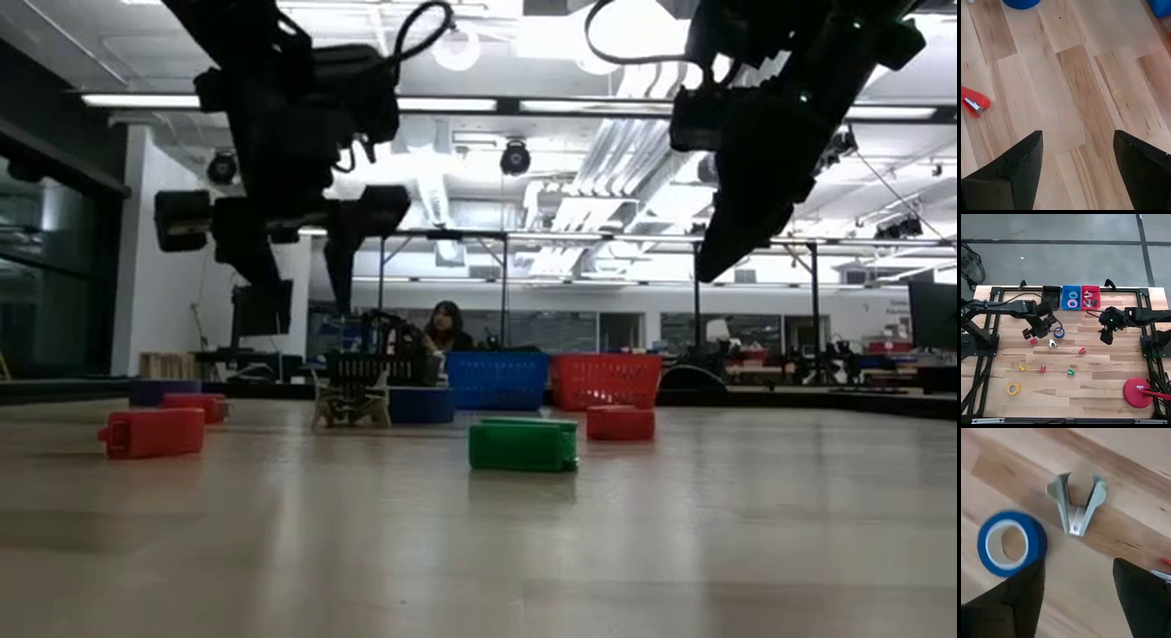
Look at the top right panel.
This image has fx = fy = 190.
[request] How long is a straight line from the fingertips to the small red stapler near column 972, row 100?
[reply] roughly 15.9 centimetres
